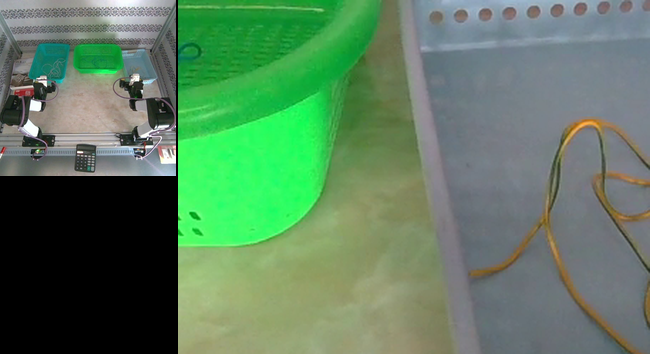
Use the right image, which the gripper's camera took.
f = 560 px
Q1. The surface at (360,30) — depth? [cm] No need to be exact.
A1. 18 centimeters

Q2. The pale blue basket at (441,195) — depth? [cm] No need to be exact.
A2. 14 centimeters

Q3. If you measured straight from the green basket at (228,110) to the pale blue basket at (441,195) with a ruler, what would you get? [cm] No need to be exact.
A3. 6 centimeters

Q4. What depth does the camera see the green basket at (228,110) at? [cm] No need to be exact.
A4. 15 centimeters

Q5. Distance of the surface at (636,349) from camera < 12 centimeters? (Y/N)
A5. N

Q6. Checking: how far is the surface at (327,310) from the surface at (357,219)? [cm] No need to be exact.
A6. 5 centimeters

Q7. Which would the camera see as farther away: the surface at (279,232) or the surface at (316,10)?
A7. the surface at (316,10)

